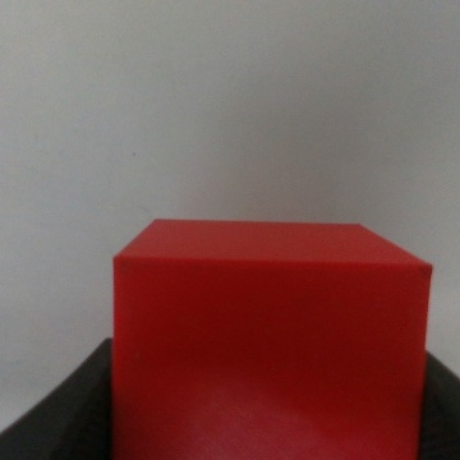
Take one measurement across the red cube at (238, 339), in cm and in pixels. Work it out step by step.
True size: about 5.3 cm
Edges: (114, 339), (424, 339)
Apparent size = 424 - 114 = 310 px
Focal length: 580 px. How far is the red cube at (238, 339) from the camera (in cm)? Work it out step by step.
Distance from the camera = focal length * true size / apparent size = 580 * 5.3 / 310 = 9.9 cm
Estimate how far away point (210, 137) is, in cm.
16.6
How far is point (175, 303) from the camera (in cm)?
9.7
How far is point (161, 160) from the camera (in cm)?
16.6
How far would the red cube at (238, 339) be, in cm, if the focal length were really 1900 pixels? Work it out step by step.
Distance from the camera = focal length * true size / apparent size = 1900 * 5.3 / 310 = 32.5 cm
